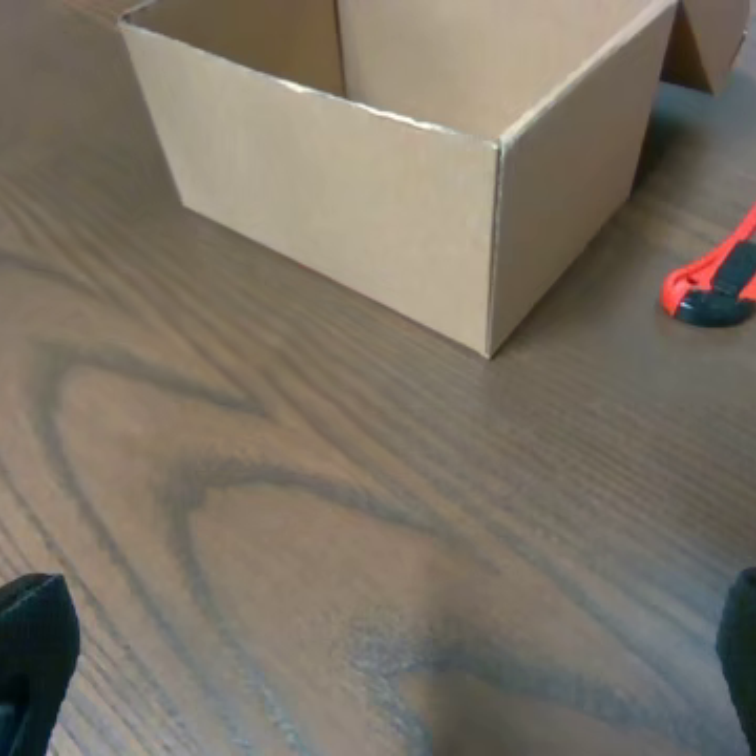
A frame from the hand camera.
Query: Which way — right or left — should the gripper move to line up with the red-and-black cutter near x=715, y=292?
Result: right
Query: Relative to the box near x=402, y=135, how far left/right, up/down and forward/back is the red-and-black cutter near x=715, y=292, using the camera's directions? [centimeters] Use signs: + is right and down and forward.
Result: 13.2, 4.4, 6.0
